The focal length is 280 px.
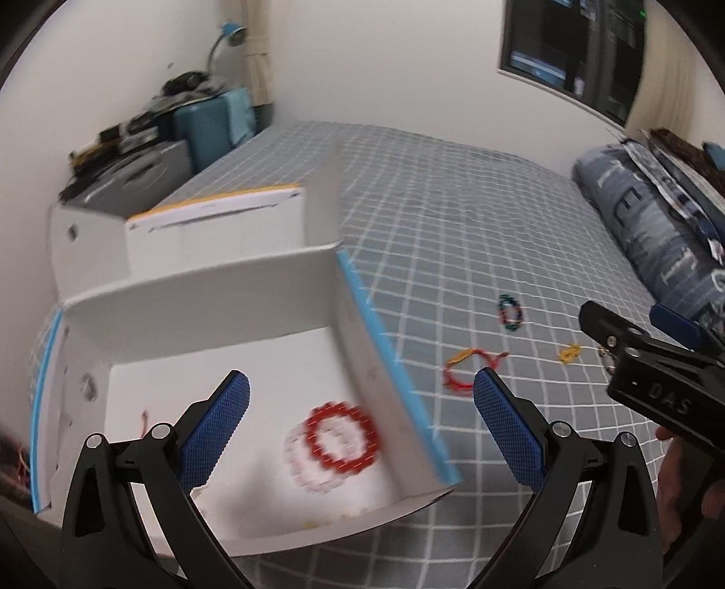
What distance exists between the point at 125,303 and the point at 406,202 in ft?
2.04

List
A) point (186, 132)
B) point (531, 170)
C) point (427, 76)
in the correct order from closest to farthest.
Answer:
point (186, 132) < point (427, 76) < point (531, 170)

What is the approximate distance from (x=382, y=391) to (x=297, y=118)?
1.28 meters

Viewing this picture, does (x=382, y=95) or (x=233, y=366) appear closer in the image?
(x=233, y=366)

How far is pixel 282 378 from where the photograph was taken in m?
0.29

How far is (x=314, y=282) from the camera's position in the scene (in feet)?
0.94

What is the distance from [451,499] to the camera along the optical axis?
0.21 m

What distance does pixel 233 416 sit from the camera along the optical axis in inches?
3.65

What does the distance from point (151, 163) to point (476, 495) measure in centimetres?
103.9

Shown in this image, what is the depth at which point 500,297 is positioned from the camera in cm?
42.3

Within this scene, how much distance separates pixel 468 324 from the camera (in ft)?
1.23

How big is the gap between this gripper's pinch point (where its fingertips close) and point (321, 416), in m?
0.16

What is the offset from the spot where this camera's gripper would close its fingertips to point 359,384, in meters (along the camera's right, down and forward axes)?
(-0.001, 0.059, 0.160)

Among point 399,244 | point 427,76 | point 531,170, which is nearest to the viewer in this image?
point 399,244

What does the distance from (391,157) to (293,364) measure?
81.2cm

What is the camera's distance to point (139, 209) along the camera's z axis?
0.59m

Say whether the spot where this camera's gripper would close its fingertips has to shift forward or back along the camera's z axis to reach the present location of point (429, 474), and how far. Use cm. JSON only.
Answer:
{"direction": "forward", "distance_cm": 2.2}

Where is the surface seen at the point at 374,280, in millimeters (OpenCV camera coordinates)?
(22, -26, 425)

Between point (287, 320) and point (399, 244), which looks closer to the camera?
point (287, 320)

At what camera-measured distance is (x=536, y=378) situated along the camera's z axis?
30.4cm

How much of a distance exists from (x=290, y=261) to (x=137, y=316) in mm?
184

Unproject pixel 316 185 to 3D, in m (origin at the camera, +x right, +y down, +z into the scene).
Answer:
(-0.060, -0.155, 0.361)

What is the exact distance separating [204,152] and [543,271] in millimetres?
1096

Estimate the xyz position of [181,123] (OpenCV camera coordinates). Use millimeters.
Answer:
(-625, -604, 678)

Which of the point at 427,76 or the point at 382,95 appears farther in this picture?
the point at 382,95

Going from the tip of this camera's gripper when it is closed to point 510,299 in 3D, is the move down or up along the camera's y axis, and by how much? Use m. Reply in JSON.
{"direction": "up", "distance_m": 0.032}

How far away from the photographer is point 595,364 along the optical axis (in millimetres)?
320
